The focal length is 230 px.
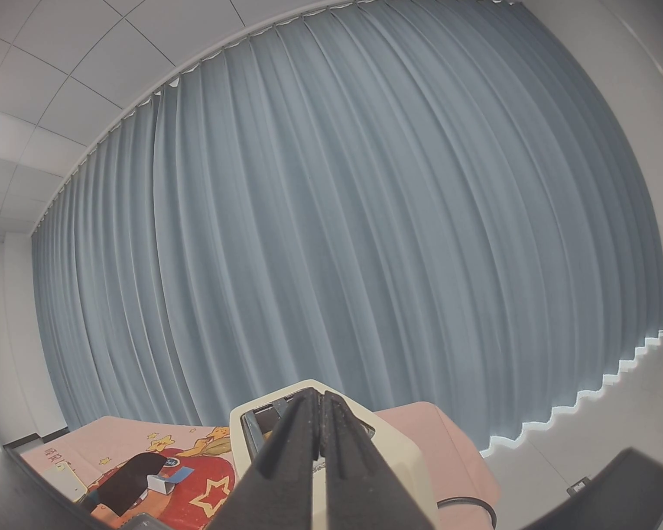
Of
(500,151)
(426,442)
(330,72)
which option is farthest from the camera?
(330,72)

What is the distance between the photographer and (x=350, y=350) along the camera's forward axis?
2.974 ft

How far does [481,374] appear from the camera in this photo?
2.647 feet

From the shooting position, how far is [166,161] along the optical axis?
1.104m

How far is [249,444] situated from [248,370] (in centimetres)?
92.7

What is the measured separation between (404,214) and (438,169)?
0.829 ft

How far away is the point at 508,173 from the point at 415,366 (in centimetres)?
93.1

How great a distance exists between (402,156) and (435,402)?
3.528 ft

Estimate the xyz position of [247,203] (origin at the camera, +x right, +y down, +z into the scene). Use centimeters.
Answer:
(-38.6, -28.8, 98.1)

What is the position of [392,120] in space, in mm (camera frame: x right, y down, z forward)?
(280, -660, 912)

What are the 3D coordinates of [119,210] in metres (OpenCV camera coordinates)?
(-1.465, -0.405, 1.167)

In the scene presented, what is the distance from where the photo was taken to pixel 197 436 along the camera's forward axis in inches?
15.96

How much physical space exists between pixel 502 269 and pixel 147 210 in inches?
72.26

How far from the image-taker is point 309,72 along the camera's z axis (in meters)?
1.006

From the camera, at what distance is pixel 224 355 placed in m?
0.993

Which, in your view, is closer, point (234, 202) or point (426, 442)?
point (426, 442)

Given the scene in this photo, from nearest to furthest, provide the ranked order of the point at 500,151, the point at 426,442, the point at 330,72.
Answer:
the point at 426,442 → the point at 500,151 → the point at 330,72

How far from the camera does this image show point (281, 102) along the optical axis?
3.422ft

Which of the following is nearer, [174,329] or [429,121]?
[429,121]

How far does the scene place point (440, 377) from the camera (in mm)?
838

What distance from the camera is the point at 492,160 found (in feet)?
2.707

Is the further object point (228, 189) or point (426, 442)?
point (228, 189)

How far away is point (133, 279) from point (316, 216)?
1.213 metres
